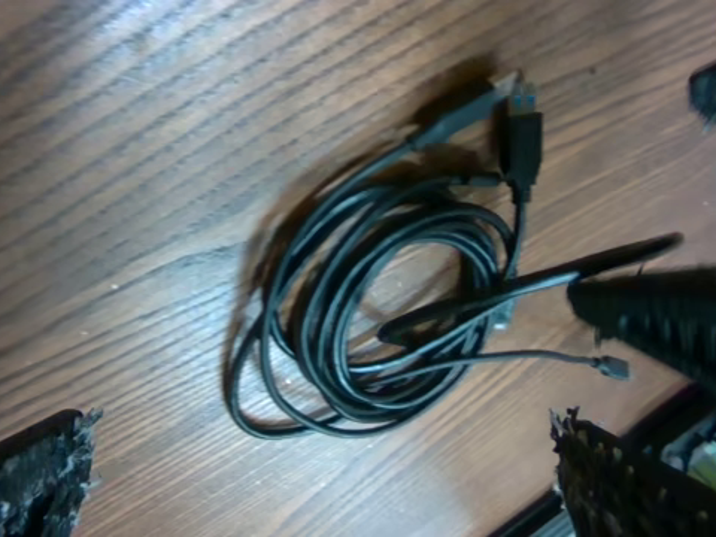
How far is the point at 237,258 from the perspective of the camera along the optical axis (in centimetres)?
17.1

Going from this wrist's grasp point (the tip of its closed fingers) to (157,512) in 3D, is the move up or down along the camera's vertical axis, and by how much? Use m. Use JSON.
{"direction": "down", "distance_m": 0.076}

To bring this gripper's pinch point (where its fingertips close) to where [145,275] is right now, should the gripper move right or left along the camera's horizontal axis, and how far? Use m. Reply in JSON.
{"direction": "left", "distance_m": 0.065}

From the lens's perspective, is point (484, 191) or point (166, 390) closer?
point (166, 390)

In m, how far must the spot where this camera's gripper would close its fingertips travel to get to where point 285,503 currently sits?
0.186

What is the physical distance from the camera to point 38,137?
125 millimetres

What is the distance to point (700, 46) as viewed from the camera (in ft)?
0.791

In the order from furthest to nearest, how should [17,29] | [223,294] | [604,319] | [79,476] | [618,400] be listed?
[618,400] → [223,294] → [604,319] → [17,29] → [79,476]

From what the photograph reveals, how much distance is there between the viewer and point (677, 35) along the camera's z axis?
229 mm

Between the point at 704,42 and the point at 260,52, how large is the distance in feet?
0.736

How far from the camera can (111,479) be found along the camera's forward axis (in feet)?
0.624

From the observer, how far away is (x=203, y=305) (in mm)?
174

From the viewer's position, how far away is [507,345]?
28.4 cm

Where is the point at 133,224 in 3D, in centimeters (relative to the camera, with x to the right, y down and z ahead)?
(-7.1, -1.4, 14.8)

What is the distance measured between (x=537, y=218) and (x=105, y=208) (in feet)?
0.633

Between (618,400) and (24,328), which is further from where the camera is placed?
(618,400)

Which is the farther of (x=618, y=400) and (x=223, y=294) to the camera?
(x=618, y=400)

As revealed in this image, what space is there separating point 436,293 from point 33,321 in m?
0.164

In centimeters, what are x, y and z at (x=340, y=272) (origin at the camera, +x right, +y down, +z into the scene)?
(-0.7, 0.1, 18.0)

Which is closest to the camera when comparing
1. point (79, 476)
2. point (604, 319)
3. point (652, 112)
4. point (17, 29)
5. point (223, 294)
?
point (79, 476)

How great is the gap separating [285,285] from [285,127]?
55 mm

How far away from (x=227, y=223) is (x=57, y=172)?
0.172 feet

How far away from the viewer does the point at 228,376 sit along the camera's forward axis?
195mm

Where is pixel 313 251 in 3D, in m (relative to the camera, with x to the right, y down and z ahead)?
(-0.016, -0.006, 0.178)

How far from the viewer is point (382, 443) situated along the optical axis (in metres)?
0.270

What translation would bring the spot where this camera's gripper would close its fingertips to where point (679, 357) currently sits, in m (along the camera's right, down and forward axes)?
(0.088, -0.011, 0.032)

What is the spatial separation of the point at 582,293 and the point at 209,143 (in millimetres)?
118
